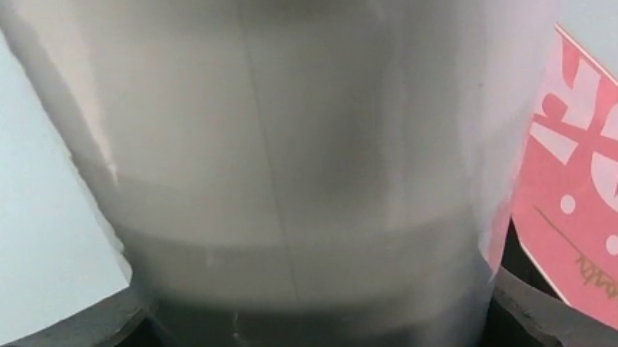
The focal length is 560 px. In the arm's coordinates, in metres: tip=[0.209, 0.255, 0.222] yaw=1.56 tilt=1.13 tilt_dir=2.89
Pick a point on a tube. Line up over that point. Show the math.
Tube: at (279, 40)
Where the gripper would land: (182, 271)
Error right in the picture ≈ -0.047 m, after correcting for the viewing angle (in raw pixels, the point is right of the landing spot)
Error up in the picture ≈ 0.013 m
Picture right, in the arm's axes = (cos(yaw), sin(yaw)) = (cos(1.56), sin(1.56)) = (0.011, 1.000)
Picture up, in the arm's axes = (-sin(yaw), cos(yaw)) = (-1.000, 0.011)
Move = error right × picture right + error up × picture up = -0.047 × (0.011, 1.000) + 0.013 × (-1.000, 0.011) = (-0.014, -0.047) m
Target = tip + move = (0.209, 0.255) + (-0.014, -0.047) = (0.195, 0.208) m
Distance to move = √((-0.014)² + (-0.047)²) = 0.049 m
Lined up before moving (within 0.02 m)? 0.049 ≥ 0.02, so no
